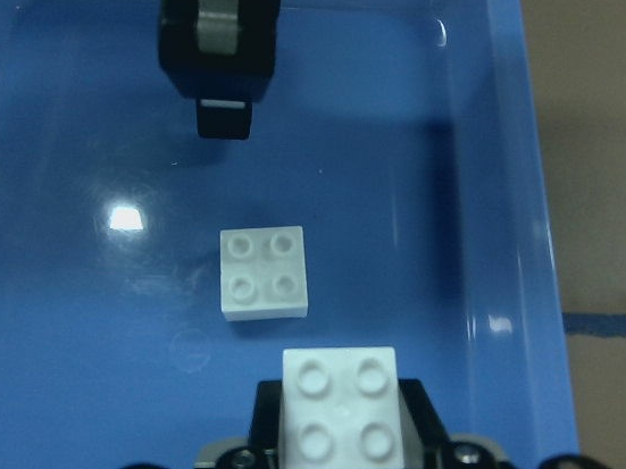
What is the depth value of the held white block at (341, 387)?
The photo places the held white block at (341, 387) at a depth of 14.7 cm.

Straight-line distance, the spot at pixel (434, 290) to the spot at pixel (492, 93)?
Taking depth into account, the spot at pixel (434, 290) and the spot at pixel (492, 93) are 8.5 cm apart.

How far into the scene is the spot at pixel (449, 361), counting from the camera?
Seen from the camera, the spot at pixel (449, 361) lies at a depth of 20.9 cm.

Is the spot at pixel (492, 93) out past 10 cm from the camera? Return a boolean.
True

From this vantage point, how far off is the spot at pixel (359, 239)?
As far as I can tell, the spot at pixel (359, 239) is 22.5 cm from the camera.

How much greater is the camera distance to the spot at pixel (452, 40) than to the spot at pixel (19, 343)?
The additional distance from the camera to the spot at pixel (452, 40), beyond the spot at pixel (19, 343), is 4.9 cm.

Find the distance between the spot at pixel (10, 145) and the camera.
The spot at pixel (10, 145) appears at a camera distance of 23.4 cm.

Camera-to-spot at pixel (434, 290) range?
In this image, the depth of the spot at pixel (434, 290) is roughly 21.8 cm.

